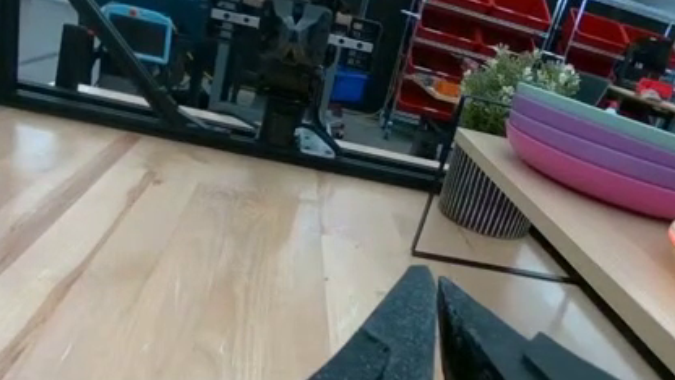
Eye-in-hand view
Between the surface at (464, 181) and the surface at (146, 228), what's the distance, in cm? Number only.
38.0
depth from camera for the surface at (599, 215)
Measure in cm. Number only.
33.6
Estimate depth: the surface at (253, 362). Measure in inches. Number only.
13.8
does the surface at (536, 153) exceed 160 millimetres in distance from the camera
yes
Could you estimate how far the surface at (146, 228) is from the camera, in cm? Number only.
48.6
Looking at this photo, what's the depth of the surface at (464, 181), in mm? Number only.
663
